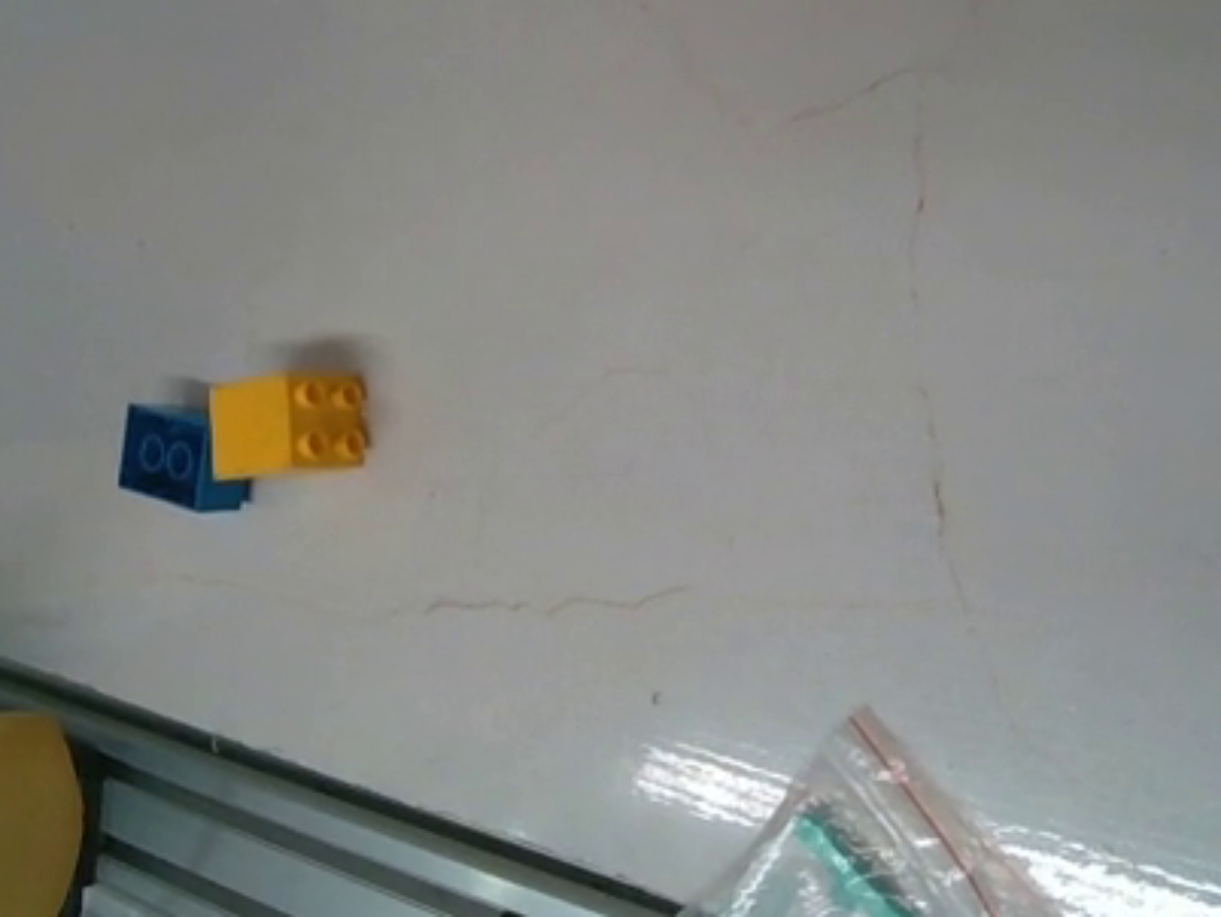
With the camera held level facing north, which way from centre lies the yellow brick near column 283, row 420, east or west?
west
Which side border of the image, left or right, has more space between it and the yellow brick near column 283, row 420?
right
